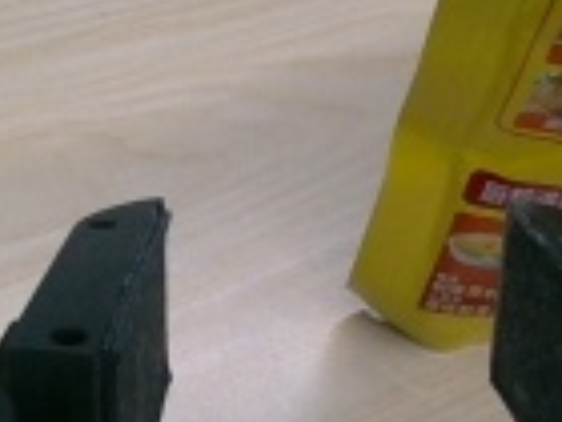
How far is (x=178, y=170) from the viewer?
0.681 ft

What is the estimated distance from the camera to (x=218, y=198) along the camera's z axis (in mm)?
204

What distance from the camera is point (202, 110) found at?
0.727 ft

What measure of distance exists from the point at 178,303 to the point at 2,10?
106 mm

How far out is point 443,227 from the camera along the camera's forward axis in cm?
15.3

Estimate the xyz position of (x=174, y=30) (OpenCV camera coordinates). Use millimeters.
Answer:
(-29, -48, 240)

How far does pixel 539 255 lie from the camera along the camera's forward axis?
9.6cm

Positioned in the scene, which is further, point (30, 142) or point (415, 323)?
point (30, 142)

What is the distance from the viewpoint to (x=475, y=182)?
0.475 ft

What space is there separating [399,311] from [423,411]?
21 mm

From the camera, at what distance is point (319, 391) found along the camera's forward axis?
0.17 metres

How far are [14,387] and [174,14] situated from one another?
18.0 centimetres

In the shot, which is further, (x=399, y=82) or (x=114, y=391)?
(x=399, y=82)

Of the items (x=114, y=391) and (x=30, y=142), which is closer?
(x=114, y=391)

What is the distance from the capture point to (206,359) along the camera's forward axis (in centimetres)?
17.6

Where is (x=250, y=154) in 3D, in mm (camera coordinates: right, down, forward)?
(-7, -13, 213)

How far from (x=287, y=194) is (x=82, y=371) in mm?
131

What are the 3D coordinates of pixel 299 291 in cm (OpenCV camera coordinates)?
(0.4, 1.8, 18.9)

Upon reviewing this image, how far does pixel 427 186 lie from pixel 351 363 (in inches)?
1.91

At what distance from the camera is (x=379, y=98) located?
0.759ft

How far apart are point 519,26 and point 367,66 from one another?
0.12m

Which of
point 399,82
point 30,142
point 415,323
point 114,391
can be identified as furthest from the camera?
point 399,82

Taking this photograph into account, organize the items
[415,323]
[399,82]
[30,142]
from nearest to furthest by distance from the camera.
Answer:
[415,323] → [30,142] → [399,82]
